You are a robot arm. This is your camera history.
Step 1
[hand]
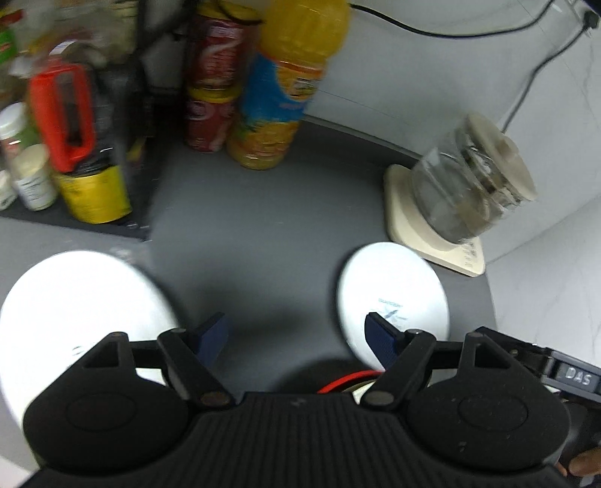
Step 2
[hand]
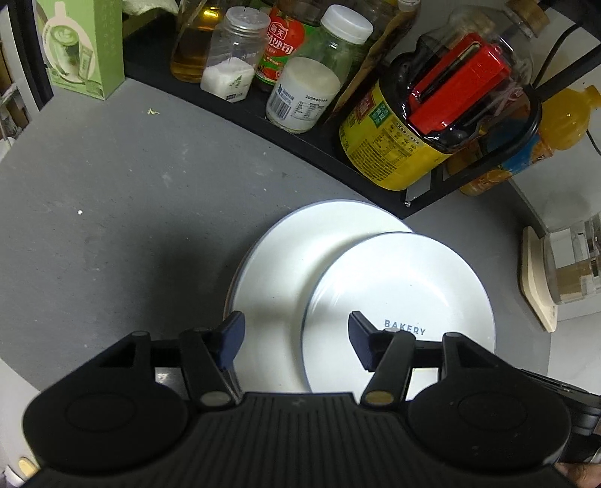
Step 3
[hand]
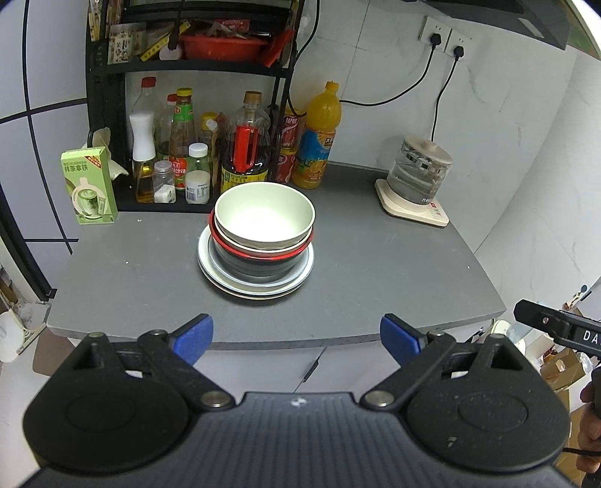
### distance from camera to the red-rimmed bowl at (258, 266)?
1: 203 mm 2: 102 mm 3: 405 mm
3

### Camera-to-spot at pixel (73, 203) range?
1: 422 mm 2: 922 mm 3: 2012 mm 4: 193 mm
1

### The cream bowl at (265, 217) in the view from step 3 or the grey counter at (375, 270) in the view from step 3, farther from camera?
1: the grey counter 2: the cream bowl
1

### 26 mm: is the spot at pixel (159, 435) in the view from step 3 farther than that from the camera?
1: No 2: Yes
2

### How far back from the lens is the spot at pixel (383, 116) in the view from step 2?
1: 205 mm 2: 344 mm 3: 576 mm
1

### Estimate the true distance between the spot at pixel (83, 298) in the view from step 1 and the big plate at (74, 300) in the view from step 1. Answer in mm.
11 mm.

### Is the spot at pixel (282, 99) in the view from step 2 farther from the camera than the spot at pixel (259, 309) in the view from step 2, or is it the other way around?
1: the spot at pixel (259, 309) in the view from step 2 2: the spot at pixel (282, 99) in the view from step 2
2

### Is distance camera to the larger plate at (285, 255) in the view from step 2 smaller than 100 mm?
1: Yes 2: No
2

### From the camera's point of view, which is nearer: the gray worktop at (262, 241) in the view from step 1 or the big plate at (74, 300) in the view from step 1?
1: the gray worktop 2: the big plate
2

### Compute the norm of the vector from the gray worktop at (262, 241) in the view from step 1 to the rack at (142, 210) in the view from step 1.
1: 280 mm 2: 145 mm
2

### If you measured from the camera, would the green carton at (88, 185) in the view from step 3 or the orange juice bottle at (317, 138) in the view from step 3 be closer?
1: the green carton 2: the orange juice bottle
1

